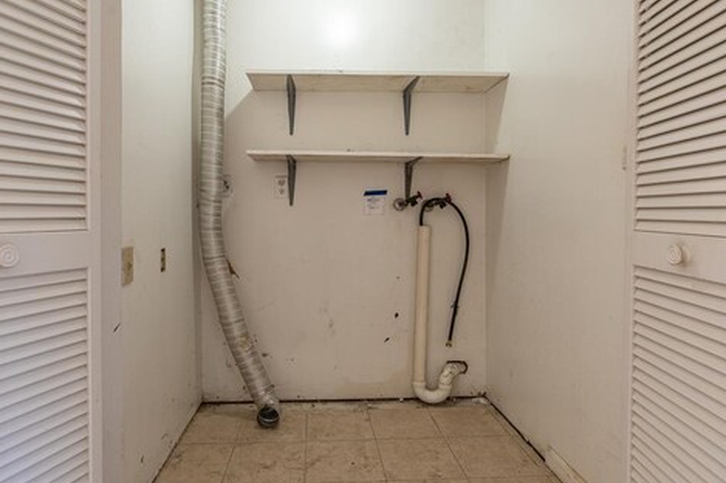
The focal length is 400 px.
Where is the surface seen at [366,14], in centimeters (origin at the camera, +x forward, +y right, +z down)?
(227, 1, -134)

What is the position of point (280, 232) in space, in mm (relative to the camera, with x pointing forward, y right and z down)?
(2292, -489, -55)

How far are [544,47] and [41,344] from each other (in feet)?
6.92

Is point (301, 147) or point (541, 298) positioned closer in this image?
point (541, 298)

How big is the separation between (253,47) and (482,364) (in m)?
2.30

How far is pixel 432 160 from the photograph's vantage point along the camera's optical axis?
7.17ft

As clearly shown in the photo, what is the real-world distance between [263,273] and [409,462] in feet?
3.93

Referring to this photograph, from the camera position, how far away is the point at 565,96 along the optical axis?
1661 mm

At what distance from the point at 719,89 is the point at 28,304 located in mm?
1512

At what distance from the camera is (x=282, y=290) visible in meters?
2.31

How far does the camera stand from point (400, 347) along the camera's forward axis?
95.1 inches

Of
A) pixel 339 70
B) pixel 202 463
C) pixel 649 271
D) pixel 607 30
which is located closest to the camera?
pixel 649 271

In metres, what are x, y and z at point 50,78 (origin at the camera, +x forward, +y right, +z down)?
(0.82, -0.71, -0.37)

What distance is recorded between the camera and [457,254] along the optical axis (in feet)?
7.98

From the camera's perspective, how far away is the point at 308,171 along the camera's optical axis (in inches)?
89.6

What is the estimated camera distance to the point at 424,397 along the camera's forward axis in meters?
2.34

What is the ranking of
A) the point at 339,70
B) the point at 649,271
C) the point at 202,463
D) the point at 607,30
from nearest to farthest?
the point at 649,271
the point at 607,30
the point at 202,463
the point at 339,70

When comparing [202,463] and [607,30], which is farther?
[202,463]

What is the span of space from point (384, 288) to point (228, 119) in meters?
1.34

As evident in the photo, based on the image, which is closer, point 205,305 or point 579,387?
point 579,387

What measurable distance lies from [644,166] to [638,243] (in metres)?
0.20

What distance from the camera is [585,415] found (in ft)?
5.22

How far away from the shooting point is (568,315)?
1.68 meters
